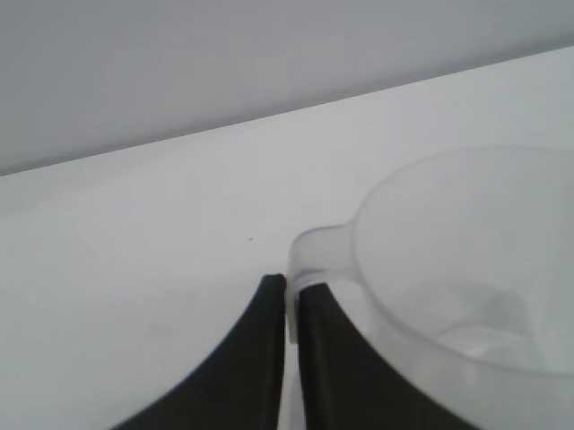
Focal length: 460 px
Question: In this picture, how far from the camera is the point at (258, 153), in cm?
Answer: approximately 30.0 cm

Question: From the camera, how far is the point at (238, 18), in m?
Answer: approximately 0.301 m

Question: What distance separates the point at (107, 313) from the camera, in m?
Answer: approximately 0.239 m

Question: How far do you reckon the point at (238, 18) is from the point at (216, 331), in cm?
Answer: approximately 20.0 cm

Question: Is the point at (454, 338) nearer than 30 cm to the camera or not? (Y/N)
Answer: Y

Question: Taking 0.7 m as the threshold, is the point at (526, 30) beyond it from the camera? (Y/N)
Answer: N

